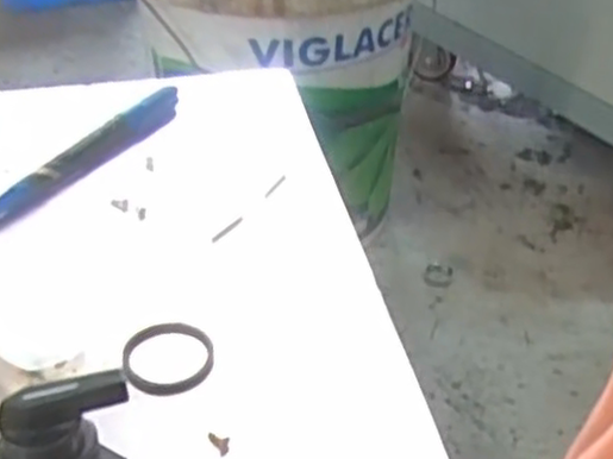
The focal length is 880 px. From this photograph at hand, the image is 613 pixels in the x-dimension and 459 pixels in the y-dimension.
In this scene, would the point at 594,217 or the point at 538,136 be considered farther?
the point at 538,136

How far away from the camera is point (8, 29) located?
1499 millimetres

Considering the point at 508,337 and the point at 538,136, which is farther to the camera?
the point at 538,136

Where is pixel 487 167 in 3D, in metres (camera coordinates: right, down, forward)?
(0.234, -0.081, 1.136)

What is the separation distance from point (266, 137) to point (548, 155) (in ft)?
2.594

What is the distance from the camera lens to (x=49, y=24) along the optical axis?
149.2 centimetres

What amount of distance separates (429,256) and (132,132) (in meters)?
0.571

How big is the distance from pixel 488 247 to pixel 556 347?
0.560 ft

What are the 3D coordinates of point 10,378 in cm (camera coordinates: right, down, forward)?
(-10.6, 5.3, 31.1)

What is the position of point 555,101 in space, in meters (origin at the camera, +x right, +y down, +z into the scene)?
(0.285, -0.147, 1.009)

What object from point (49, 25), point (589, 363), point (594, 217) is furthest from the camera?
point (49, 25)

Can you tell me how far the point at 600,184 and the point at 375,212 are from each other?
1.076ft

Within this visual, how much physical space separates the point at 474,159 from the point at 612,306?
30.4 centimetres

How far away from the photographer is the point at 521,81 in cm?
105.2

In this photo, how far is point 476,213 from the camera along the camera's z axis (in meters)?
1.049

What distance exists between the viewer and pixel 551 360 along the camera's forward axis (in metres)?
0.844

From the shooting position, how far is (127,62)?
133.9 cm

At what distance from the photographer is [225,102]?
1.542 ft

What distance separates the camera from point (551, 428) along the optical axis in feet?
2.552

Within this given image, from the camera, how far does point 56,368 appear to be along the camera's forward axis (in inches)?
12.62

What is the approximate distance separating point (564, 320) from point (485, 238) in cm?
15.3

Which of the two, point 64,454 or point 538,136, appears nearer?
point 64,454

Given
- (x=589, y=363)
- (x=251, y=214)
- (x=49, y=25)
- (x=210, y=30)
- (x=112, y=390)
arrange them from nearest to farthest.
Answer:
(x=112, y=390) → (x=251, y=214) → (x=210, y=30) → (x=589, y=363) → (x=49, y=25)
